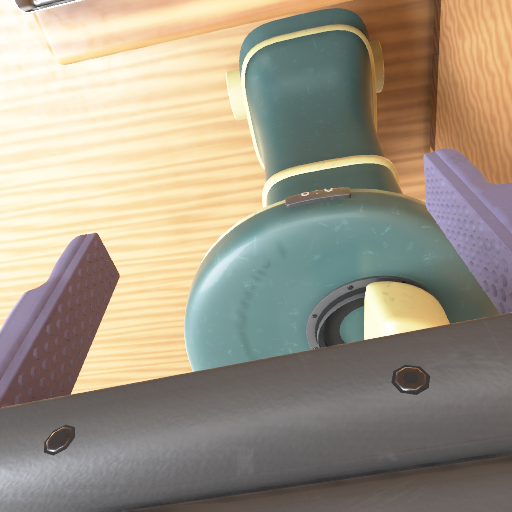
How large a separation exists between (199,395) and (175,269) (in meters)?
1.884

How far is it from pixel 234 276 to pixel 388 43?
122.7 centimetres

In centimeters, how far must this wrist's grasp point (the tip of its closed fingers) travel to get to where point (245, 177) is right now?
151.9

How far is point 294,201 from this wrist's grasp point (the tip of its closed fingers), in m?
0.263

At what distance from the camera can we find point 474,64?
107.5cm

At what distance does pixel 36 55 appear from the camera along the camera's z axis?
139.6cm

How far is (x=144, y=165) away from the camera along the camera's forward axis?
1.621 meters

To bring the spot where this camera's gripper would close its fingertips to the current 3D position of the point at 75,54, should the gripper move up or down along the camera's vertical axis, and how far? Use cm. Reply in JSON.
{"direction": "up", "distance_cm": 29.2}

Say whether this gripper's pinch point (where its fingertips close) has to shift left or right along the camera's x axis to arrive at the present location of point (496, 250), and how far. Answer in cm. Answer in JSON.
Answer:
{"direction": "right", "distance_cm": 5.2}

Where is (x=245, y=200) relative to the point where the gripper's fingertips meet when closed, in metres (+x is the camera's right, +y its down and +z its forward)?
(-0.041, -0.201, 1.552)

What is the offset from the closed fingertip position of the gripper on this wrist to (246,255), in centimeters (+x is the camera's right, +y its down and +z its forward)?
(-1.0, 1.2, 26.3)

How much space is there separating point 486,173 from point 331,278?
874 millimetres

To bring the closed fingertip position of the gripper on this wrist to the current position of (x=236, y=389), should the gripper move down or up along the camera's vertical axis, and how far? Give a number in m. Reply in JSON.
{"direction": "down", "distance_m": 0.032}

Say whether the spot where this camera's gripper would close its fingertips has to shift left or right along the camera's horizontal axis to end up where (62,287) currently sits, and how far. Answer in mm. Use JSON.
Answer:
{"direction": "left", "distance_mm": 57}

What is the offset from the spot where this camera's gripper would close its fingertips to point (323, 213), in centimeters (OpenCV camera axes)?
(5.9, -2.5, 24.3)

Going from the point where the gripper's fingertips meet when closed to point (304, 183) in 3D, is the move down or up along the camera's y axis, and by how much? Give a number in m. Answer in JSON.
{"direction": "up", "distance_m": 0.127}

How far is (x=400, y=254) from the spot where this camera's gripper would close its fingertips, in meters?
0.288

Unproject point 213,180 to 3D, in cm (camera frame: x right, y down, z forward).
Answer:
(-15.9, -28.2, 165.4)

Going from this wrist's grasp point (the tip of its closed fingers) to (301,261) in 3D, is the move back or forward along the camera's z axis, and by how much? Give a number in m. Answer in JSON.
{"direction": "forward", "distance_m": 0.263}

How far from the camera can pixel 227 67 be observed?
141.0cm
